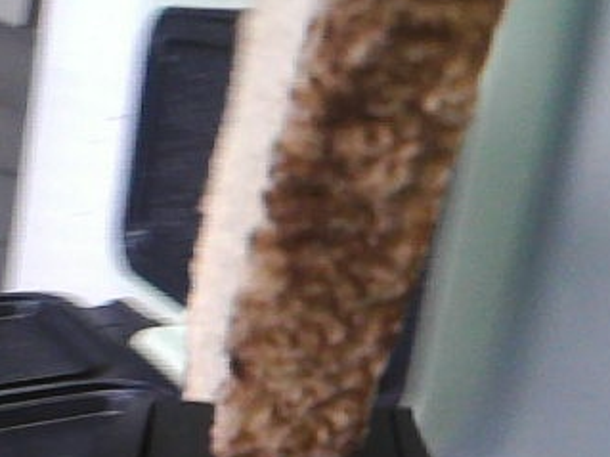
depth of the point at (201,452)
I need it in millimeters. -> 101 mm
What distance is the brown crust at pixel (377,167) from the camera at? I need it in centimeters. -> 8.0 cm
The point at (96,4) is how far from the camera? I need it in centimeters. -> 71.5 cm
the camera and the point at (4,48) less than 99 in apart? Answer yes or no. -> yes
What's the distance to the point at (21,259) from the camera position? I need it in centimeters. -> 80.9 cm
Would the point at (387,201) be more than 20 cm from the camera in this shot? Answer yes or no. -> no
